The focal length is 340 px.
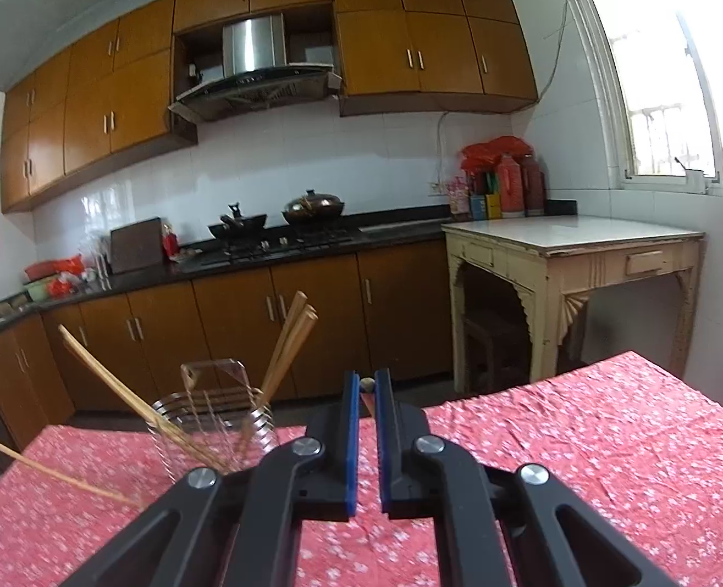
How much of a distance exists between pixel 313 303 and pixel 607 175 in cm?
147.7

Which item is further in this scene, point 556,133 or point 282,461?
point 556,133

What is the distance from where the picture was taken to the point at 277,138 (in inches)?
69.28

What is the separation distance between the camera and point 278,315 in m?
1.44

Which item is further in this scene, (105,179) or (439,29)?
(105,179)

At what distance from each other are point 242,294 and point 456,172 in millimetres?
1412

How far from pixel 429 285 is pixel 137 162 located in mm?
1871

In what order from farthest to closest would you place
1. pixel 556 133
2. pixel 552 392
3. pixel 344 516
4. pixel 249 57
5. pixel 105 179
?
pixel 105 179, pixel 556 133, pixel 249 57, pixel 552 392, pixel 344 516

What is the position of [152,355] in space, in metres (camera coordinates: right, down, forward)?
(-1.030, 0.301, 1.413)

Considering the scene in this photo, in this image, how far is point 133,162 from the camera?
1.62 m

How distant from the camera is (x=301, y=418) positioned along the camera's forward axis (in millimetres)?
1470

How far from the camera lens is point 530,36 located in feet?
4.36

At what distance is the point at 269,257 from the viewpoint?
4.539ft

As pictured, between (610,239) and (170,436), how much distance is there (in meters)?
0.95

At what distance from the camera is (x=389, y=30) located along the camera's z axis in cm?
133.3

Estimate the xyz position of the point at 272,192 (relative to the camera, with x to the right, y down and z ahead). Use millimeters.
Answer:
(-506, -578, 1830)

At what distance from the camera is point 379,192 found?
1.90m

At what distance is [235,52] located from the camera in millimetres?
1331

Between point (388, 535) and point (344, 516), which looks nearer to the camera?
point (344, 516)

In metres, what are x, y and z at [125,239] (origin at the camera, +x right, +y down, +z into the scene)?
(-1.477, -0.344, 1.719)

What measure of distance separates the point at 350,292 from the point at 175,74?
149.4 cm

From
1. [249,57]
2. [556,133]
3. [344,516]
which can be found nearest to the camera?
[344,516]

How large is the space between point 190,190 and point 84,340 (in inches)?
42.04
